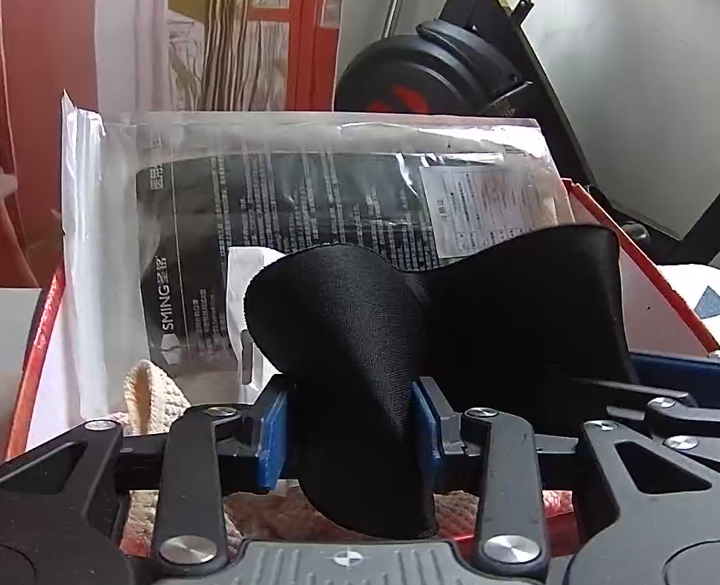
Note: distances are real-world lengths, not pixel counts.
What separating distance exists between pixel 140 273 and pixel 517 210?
0.664 feet

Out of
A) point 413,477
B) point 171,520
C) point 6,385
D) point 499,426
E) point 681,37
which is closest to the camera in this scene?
point 171,520

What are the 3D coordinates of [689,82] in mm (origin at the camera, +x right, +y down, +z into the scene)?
(648, -398, 872)

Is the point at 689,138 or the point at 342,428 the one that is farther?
the point at 689,138

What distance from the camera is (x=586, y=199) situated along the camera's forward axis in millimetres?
340

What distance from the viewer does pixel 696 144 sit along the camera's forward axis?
35.65 inches

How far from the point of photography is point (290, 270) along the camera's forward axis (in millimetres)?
151

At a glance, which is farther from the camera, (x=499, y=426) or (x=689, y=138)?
(x=689, y=138)

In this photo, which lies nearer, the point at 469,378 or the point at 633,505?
the point at 633,505

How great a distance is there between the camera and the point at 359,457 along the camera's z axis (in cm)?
13.9

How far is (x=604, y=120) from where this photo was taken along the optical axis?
3.441ft

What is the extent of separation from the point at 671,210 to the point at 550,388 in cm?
103.3

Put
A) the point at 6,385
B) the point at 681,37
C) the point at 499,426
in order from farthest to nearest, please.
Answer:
the point at 681,37 > the point at 6,385 > the point at 499,426

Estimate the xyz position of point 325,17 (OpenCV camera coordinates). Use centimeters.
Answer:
(-5.1, -40.5, 73.7)

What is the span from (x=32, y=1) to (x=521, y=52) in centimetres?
75.9

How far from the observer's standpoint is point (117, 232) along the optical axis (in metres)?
0.232

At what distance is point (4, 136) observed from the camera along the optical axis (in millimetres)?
508

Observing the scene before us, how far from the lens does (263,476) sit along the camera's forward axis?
0.335 ft

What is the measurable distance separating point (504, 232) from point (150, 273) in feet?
0.609

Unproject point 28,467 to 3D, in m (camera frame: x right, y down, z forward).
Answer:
(-0.055, 0.030, 0.077)

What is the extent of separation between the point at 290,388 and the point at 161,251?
4.85 inches

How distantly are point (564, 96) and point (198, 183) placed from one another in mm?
1072

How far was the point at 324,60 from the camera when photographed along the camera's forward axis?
30.96 inches
